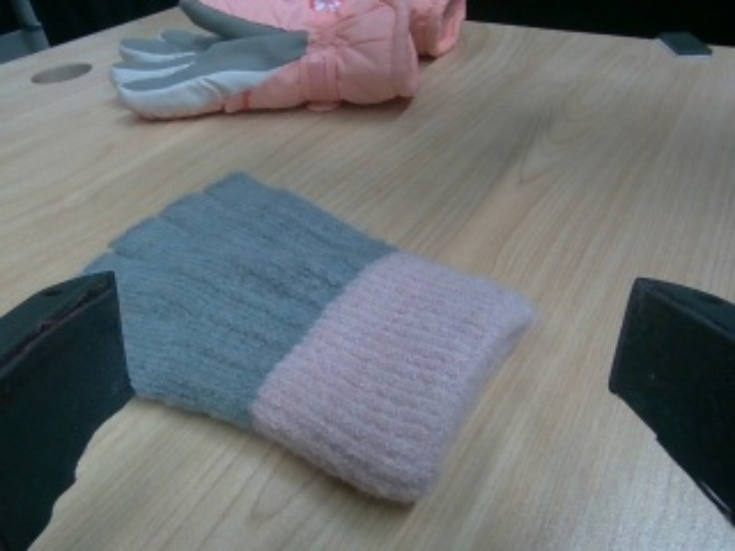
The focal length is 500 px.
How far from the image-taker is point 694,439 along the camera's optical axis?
7.9 cm

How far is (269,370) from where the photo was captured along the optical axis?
0.466 feet

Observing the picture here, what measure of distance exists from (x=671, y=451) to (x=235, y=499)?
97 millimetres

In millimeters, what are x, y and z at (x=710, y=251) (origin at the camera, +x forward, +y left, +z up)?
(201, -129, 9)

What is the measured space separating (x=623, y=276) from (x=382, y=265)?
9.0cm

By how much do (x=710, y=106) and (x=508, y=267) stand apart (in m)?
0.20

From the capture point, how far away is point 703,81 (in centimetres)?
32.7

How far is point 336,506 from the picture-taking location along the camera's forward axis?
0.407ft

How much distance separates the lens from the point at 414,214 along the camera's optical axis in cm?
22.3

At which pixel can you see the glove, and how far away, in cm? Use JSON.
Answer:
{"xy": [318, 329], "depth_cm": 15.1}

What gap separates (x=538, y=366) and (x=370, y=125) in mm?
185

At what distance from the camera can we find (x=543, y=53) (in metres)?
0.37

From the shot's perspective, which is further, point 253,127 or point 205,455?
point 253,127

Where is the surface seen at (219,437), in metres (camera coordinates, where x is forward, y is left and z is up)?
(0.138, 0.043, -0.046)

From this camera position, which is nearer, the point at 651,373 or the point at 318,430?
the point at 651,373

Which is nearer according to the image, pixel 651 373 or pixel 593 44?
pixel 651 373

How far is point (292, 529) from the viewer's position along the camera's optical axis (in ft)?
0.39

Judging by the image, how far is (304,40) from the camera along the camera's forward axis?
11.76 inches
